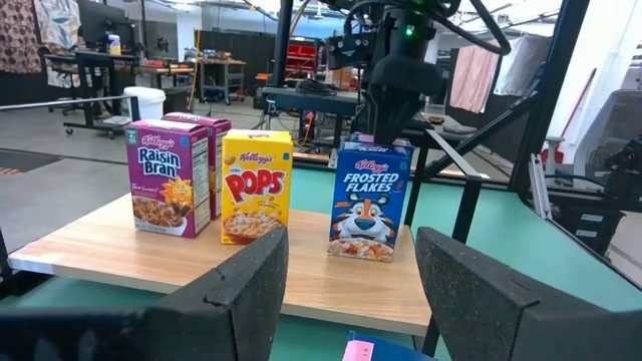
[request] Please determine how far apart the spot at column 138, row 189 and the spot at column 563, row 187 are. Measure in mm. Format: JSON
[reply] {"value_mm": 780}
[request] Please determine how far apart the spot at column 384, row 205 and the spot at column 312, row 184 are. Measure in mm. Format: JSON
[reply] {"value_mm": 323}
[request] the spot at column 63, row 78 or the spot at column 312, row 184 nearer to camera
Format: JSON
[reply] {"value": "spot at column 312, row 184"}
